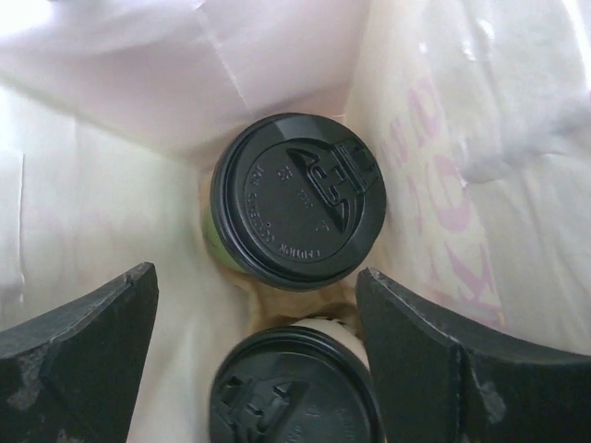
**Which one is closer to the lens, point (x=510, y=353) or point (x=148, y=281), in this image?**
Point (x=510, y=353)

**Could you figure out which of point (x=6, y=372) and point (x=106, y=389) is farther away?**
Point (x=106, y=389)

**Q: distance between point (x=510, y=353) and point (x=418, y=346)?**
Around 2.2 cm

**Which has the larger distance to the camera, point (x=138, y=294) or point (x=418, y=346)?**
Point (x=138, y=294)

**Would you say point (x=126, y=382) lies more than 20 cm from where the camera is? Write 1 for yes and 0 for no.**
0

